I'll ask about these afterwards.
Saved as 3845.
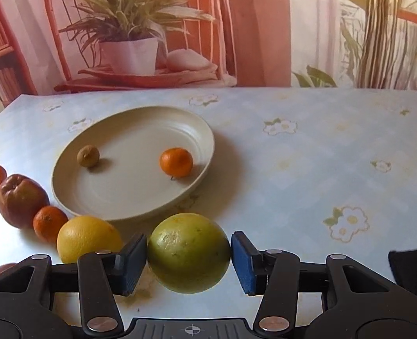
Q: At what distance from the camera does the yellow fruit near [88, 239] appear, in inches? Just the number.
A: 8.4
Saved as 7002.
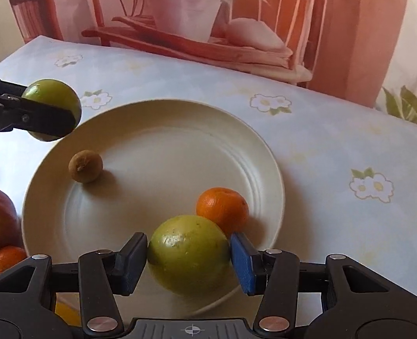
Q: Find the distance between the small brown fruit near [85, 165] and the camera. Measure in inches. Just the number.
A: 8.6
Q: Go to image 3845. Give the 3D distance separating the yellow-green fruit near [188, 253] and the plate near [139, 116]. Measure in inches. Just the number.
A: 12.1
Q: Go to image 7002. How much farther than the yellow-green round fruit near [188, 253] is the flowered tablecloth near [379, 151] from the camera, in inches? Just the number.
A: 5.1
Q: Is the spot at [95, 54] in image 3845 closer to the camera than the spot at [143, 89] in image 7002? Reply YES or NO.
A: NO
